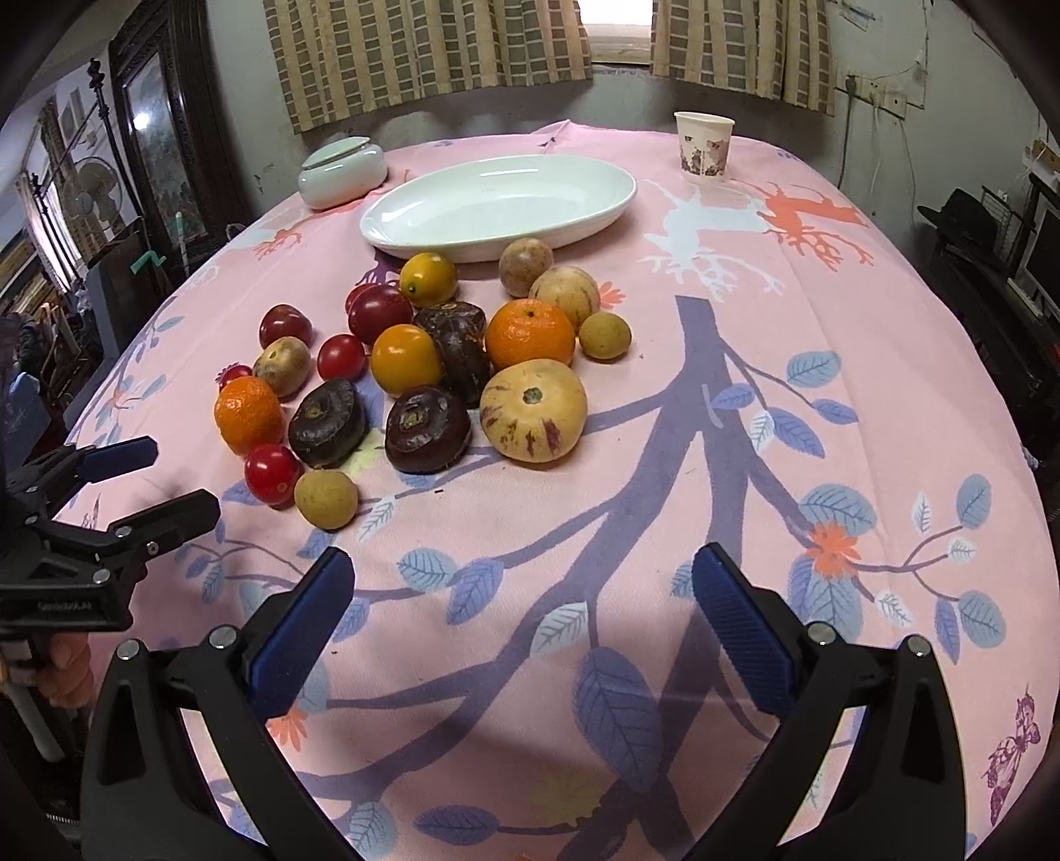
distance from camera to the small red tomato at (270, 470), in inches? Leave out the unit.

6.6

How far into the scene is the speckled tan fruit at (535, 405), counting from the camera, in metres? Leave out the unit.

0.164

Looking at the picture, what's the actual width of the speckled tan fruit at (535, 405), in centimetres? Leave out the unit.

4.4

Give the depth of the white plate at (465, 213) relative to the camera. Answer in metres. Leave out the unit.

0.359

